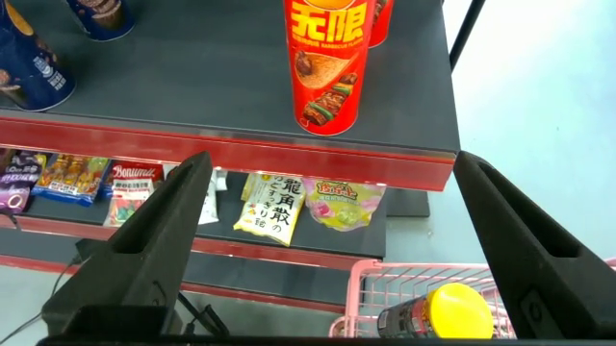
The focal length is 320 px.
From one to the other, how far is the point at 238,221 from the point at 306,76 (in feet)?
1.690

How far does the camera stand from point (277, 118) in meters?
0.326

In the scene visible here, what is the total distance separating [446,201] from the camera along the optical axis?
4.131 ft

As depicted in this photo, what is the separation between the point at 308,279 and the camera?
100.9 centimetres

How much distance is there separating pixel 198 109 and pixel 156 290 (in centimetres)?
28.3

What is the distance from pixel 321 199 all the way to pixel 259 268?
0.519 meters

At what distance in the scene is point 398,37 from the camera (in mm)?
374

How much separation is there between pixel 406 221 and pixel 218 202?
0.776 metres

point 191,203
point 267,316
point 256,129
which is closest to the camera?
point 191,203

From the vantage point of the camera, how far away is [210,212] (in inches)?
28.24

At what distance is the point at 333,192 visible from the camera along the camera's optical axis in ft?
1.994

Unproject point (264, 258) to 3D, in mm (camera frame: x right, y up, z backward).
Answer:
(-93, -184, -717)

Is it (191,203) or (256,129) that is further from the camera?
(256,129)

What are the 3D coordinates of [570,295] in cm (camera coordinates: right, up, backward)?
(6.1, -2.7, -7.4)

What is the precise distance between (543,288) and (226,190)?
0.712 metres

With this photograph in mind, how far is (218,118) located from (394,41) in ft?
0.724

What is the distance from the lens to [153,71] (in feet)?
1.226

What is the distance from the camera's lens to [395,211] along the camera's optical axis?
1.224 meters

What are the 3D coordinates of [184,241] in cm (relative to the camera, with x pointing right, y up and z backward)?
(-4.0, -2.2, -10.6)

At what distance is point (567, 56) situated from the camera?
1709mm

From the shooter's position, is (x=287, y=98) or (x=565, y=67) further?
(x=565, y=67)

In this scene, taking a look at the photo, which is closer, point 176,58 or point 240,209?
point 176,58

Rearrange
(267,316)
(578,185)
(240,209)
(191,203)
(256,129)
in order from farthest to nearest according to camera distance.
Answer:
(578,185), (267,316), (240,209), (256,129), (191,203)
